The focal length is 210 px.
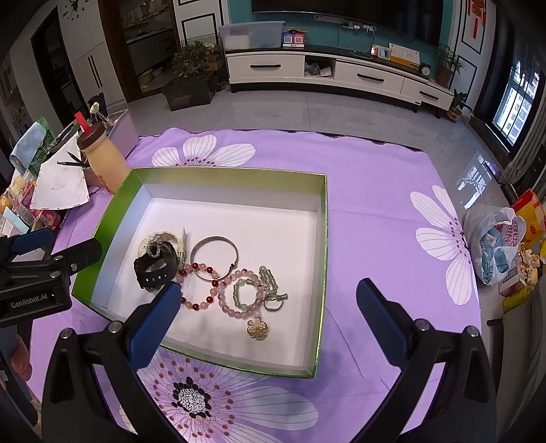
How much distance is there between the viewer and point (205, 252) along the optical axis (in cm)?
26.3

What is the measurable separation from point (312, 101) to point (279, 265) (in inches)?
60.73

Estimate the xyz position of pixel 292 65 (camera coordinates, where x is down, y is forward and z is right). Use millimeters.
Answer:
(-1206, 1277, 176)

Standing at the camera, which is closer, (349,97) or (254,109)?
(254,109)

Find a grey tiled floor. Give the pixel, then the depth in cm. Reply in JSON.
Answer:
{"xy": [307, 109], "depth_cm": 133.2}

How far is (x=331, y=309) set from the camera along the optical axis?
21.9 centimetres

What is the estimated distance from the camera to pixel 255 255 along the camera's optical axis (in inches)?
10.20

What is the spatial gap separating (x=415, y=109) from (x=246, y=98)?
4.977 ft

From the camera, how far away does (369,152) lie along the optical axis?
0.368 m

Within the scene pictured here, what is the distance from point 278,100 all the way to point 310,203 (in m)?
1.460

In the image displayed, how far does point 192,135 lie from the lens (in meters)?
0.420

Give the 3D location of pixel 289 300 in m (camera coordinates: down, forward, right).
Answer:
(0.089, 0.225, 0.022)

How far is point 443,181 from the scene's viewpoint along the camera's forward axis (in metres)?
0.962

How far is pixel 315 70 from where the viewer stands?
4.389ft

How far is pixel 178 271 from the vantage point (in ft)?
0.778

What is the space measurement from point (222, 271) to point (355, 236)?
0.180 metres

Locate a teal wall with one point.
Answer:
(238, 10)

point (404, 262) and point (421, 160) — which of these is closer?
point (404, 262)

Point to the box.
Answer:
(317,238)

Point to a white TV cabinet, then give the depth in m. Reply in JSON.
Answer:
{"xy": [341, 73], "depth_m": 1.272}
